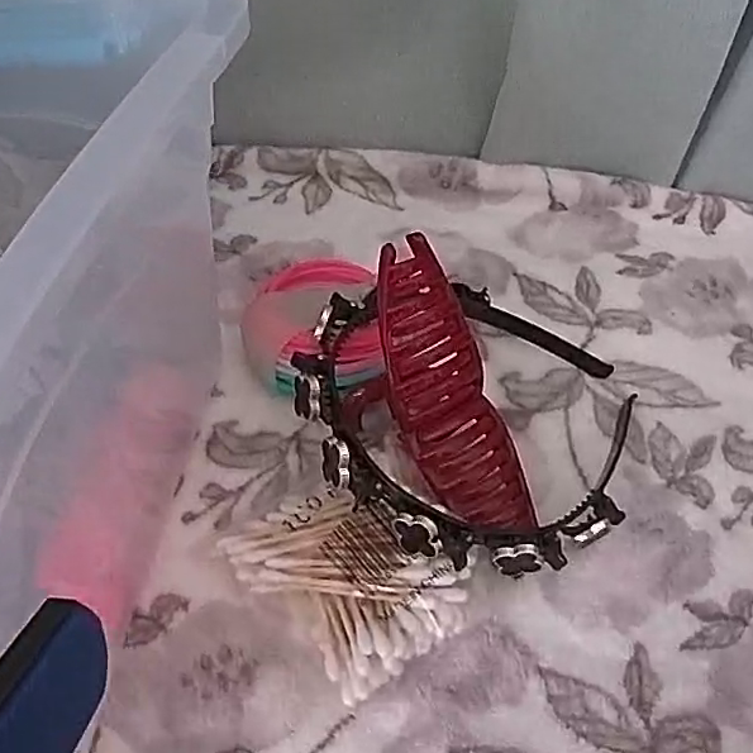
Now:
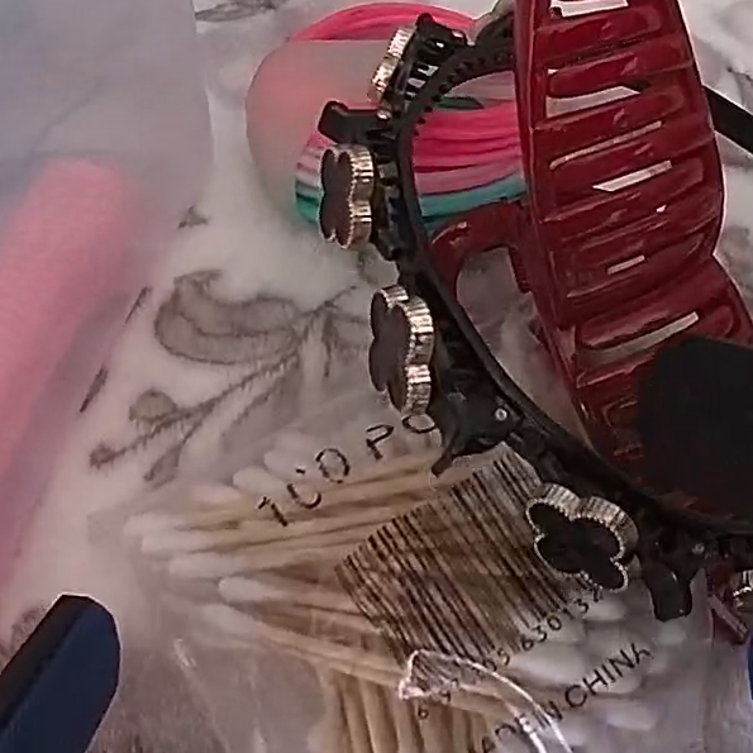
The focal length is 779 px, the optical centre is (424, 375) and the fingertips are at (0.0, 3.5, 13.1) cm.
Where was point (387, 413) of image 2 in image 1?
[331, 485]
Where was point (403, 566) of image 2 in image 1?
[349, 543]
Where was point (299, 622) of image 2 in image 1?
[303, 573]
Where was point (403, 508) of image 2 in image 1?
[346, 518]
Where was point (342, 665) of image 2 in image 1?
[324, 588]
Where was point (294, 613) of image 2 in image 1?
[300, 569]
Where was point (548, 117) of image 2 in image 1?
[394, 344]
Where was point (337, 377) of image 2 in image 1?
[305, 470]
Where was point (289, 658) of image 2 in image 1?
[299, 590]
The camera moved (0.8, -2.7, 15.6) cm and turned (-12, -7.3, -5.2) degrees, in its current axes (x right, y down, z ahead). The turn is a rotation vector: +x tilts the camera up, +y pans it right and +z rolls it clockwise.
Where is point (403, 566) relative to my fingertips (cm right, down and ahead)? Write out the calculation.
In image 1: (349, 543)
Lens distortion: small
Without the rotation = (349, 543) rotated by (12, 7.3, 5.2) degrees = (442, 374)
Shift in y = 374 - 566 = -192 px
Pixels from centre = 374 - 375 = -1 px
Depth = (focal length * move down - pixels from centre * move ahead) / shift = (779 * (-2.7) - (-1) * 15.6) / (-192) = (-2103.3 - (-15.6)) / (-192) = -2087.7 / (-192) = 10.9 cm
Right of the camera = (x - centre x) * depth / focal length = (403 - 424) * 10.9 / 779 = -0.3 cm
Down from the camera = (y - centre y) * depth / focal length = (566 - 375) * 10.9 / 779 = 2.7 cm
Offset = (right, down, depth) - fingertips = (-0.3, 2.7, 10.9) - (0.0, 3.5, 13.1) = (-0.3, -0.8, -2.2) cm
Would the fingertips close on that exact spot? maybe
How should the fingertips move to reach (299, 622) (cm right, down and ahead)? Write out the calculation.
In image 1: (303, 573)
Lens distortion: small
Without the rotation = (303, 573) rotated by (12, 7.3, 5.2) degrees = (396, 398)
Shift in y = 398 - 622 = -224 px
Pixels from centre = 398 - 375 = 23 px
Depth = (focal length * move down - pixels from centre * move ahead) / shift = (779 * (-2.7) - 23 * 15.6) / (-224) = (-2103.3 - 358.8) / (-224) = -2462.1 / (-224) = 11.0 cm
Right of the camera = (x - centre x) * depth / focal length = (299 - 424) * 11.0 / 779 = -1.8 cm
Down from the camera = (y - centre y) * depth / focal length = (622 - 375) * 11.0 / 779 = 3.5 cm
Offset = (right, down, depth) - fingertips = (-1.8, 3.5, 11.0) - (0.0, 3.5, 13.1) = (-1.8, 0.0, -2.1) cm
Would the fingertips close on that exact spot? yes
